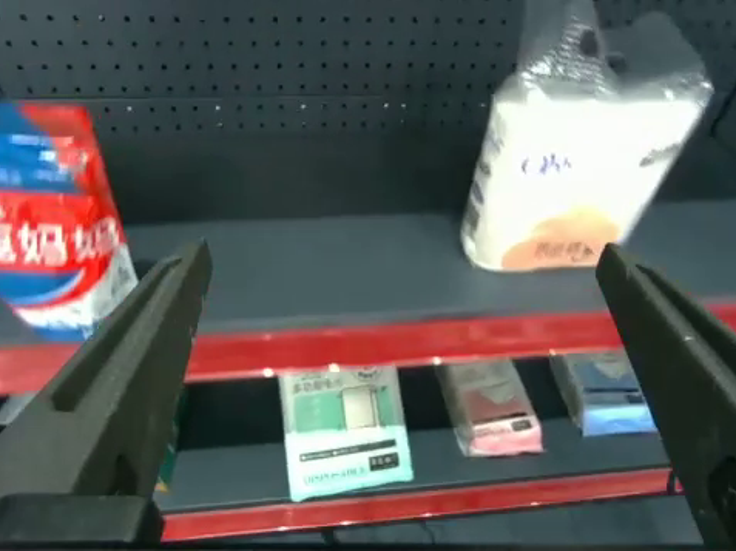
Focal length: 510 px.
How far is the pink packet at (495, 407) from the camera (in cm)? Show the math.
Physical size ≈ 12.2 cm
Edges: (453, 420), (527, 398)
Size in pixels = √((527 - 453)² + (420 - 398)²) = 77 px
Distance = focal length · physical size / size in pixels = 510 · 12.2 / 77 = 80.8 cm
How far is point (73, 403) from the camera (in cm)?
8.1
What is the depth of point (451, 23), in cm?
56.3
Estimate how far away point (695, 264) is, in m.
0.49
